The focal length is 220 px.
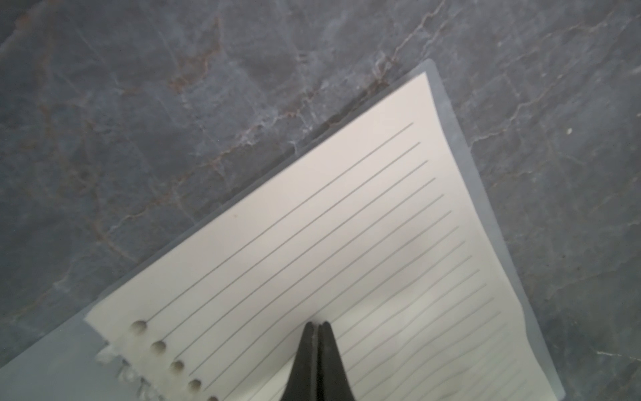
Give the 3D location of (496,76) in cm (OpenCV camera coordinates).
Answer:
(7.8, -5.2, 9.8)

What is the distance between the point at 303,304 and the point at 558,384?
17.6cm

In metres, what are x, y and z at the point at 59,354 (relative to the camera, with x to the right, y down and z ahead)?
(-0.094, 0.052, 0.081)

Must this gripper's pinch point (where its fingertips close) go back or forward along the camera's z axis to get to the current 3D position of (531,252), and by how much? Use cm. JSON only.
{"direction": "forward", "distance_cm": 2.3}

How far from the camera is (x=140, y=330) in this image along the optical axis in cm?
8.4

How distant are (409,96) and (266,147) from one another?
6.0 cm

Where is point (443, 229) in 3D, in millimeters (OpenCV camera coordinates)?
(58, 11, 104)

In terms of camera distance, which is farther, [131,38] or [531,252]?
[531,252]

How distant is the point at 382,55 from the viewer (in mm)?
87

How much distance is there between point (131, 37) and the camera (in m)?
0.071

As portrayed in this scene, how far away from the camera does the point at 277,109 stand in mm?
83

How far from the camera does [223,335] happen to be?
0.091 m

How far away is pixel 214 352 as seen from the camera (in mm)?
91

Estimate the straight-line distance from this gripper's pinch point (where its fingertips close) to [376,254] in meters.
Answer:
0.039

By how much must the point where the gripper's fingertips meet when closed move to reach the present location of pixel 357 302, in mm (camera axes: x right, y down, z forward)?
(17, -9, 5)

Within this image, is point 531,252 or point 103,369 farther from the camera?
point 531,252

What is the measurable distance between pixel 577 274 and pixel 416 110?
13.6 cm

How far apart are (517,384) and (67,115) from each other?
0.792 feet

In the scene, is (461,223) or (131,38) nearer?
(131,38)

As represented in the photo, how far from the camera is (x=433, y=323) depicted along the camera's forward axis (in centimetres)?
11.1

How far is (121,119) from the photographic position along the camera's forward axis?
0.242 ft

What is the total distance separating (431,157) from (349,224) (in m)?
0.045

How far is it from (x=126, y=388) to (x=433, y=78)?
0.555 feet

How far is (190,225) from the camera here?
8.3 centimetres

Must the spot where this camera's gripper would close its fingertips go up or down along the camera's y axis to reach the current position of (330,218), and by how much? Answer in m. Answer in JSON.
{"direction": "up", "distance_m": 0.044}
